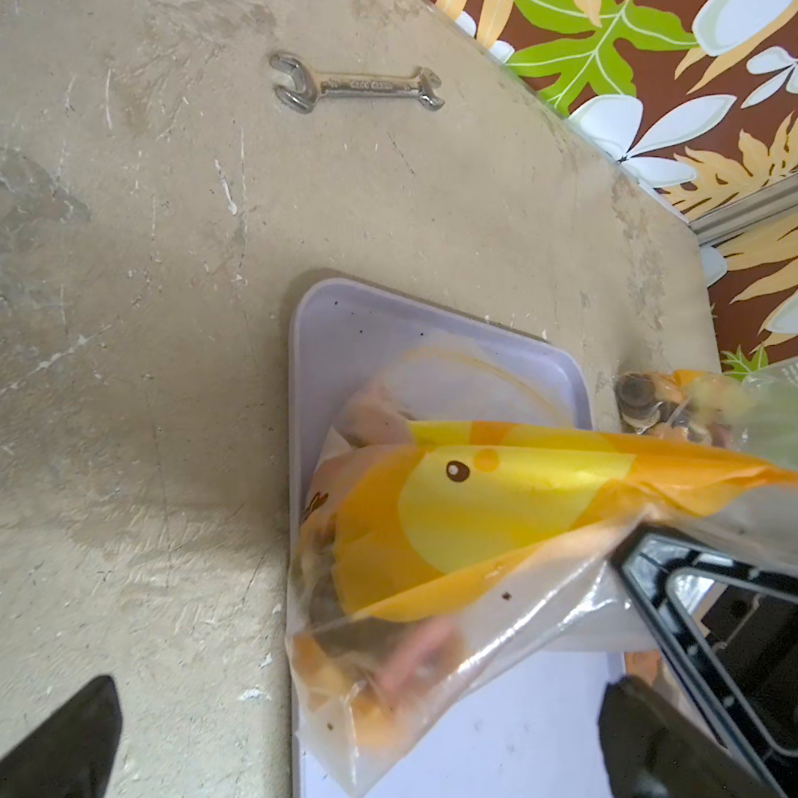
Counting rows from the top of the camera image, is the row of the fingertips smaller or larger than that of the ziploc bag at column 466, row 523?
The row number is larger for the fingertips.
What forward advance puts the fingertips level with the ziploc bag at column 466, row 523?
That'd be 56 millimetres.
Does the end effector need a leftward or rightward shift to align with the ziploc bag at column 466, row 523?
right
